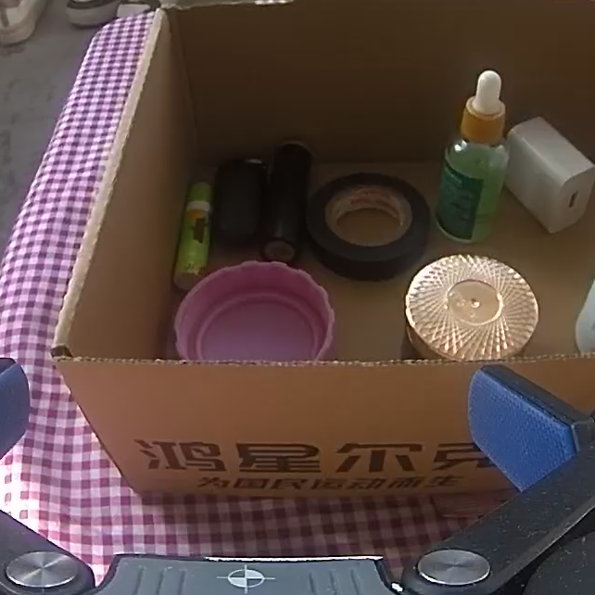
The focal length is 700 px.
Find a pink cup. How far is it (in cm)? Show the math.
Location: (254, 315)
Opposite edges: (175, 311), (334, 311)
Span in the image = 334 - 175 = 159 px
Physical span ≈ 7.4 cm
Distance = focal length * physical span / span in the image = 700 * 7.4 / 159 = 32.6 cm
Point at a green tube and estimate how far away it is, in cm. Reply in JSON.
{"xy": [194, 236], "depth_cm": 37.0}
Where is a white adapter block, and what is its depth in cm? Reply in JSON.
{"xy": [550, 174], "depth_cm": 34.0}
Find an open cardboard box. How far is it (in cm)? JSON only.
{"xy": [294, 429], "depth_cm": 22.5}
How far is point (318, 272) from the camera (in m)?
0.36
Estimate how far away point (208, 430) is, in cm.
22.9
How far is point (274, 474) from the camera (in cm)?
25.4
